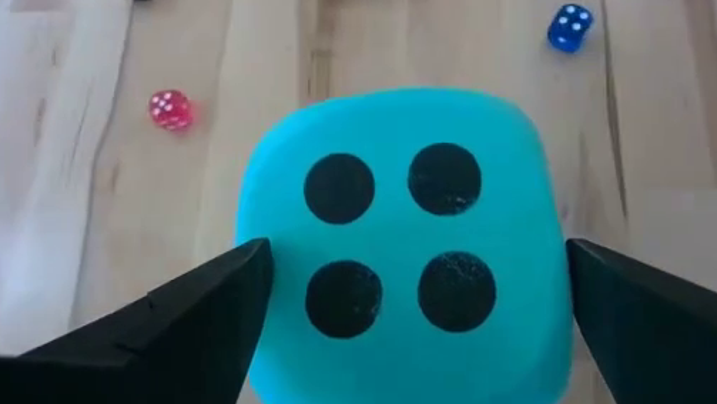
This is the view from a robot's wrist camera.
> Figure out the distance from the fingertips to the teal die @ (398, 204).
13 mm
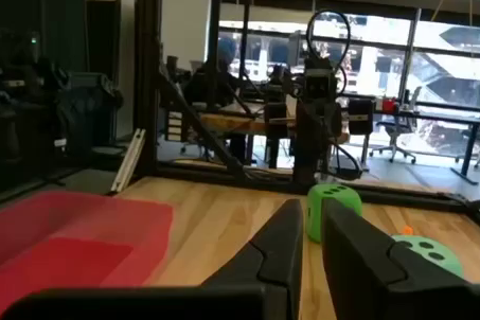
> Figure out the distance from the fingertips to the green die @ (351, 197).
450 mm
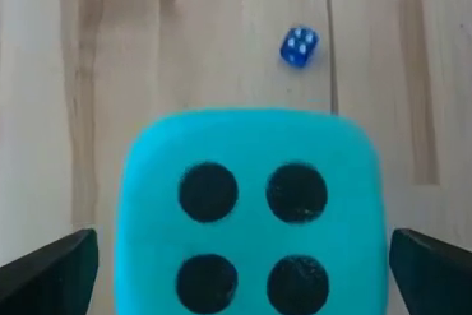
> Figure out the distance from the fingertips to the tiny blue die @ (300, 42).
117 mm
